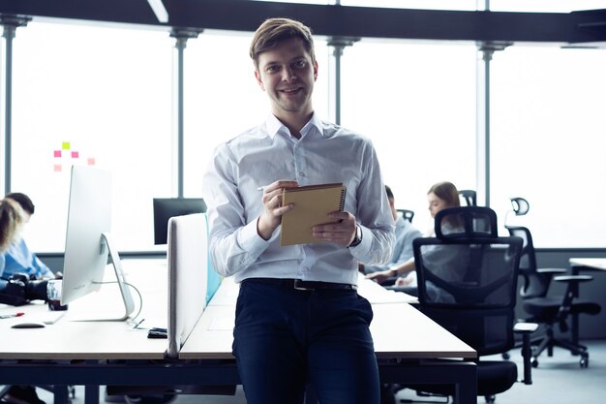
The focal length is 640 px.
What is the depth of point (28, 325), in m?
2.273
